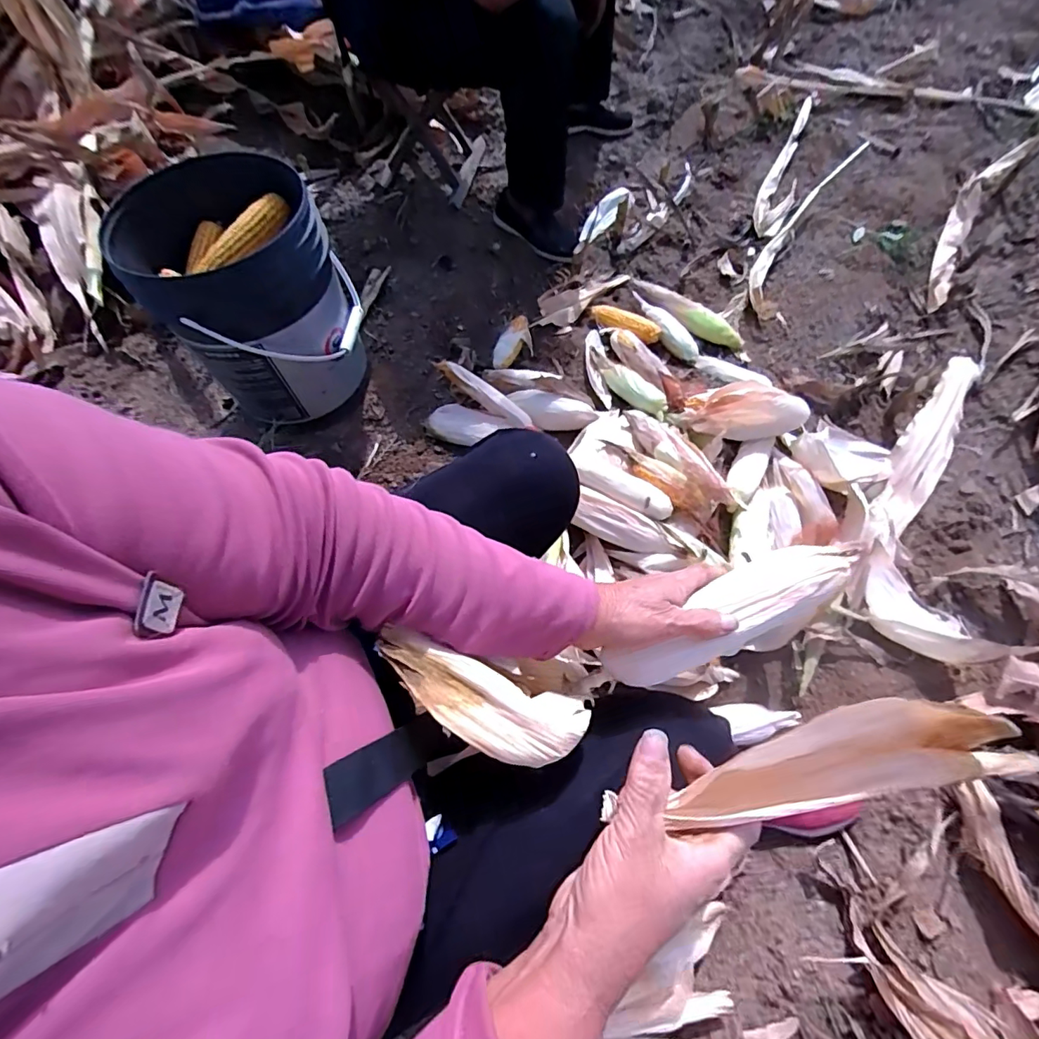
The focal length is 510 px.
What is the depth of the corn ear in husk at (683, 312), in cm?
114.2
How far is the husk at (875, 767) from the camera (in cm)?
26.7
